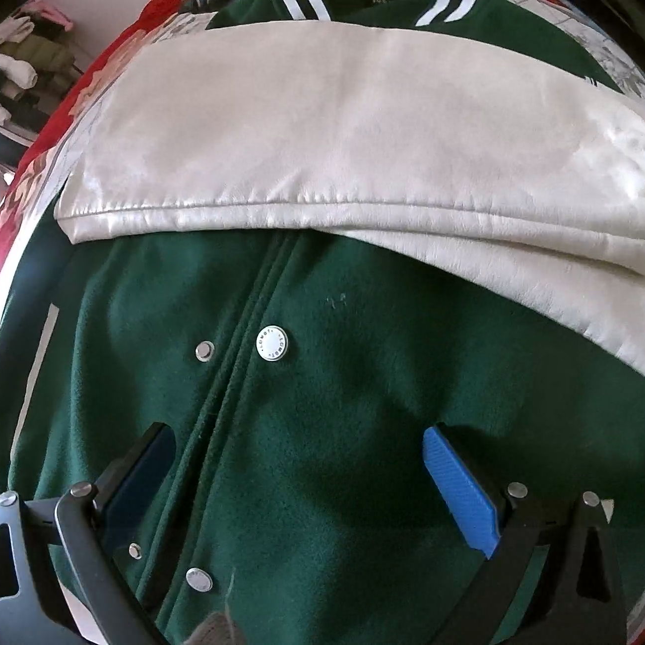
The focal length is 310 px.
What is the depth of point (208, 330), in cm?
13.2
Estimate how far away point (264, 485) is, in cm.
10.6
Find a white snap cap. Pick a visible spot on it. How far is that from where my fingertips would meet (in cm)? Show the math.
Where the fingertips would meet: at (297, 414), depth: about 13.1 cm
White snap cap: at (272, 344), depth: about 11.9 cm
Ahead = object depth - fingertip depth = 11.9 - 13.1 = -1.2 cm
Right of the fingertips: about -1.0 cm
Down from the fingertips: about -3.1 cm
Distance = sqrt(ahead^2 + right^2 + down^2) = sqrt((-1.2)^2 + (-1.0)^2 + (-3.1)^2) = 3.5 cm
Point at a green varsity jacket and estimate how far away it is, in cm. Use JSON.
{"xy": [344, 471], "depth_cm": 10.0}
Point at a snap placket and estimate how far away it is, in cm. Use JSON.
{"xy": [245, 347], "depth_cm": 12.2}
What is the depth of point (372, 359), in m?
0.11
